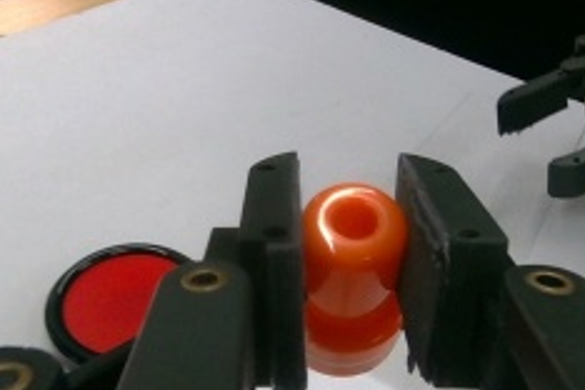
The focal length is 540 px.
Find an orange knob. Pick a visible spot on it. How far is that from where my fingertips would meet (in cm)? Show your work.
Where the fingertips would meet: at (333, 229), depth ≈ 10.8 cm
Orange knob: at (351, 216), depth ≈ 10.0 cm
Forward = object depth - fingertip depth = 10.0 - 10.8 = -0.8 cm
Right of the fingertips ≈ 0.3 cm
Down from the fingertips ≈ -0.2 cm
Straight-line distance = sqrt(forward^2 + right^2 + down^2) = sqrt((-0.8)^2 + 0.3^2 + (-0.2)^2) = 0.9 cm
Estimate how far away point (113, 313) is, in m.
0.221
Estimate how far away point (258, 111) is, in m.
0.372
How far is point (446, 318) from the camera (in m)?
0.083
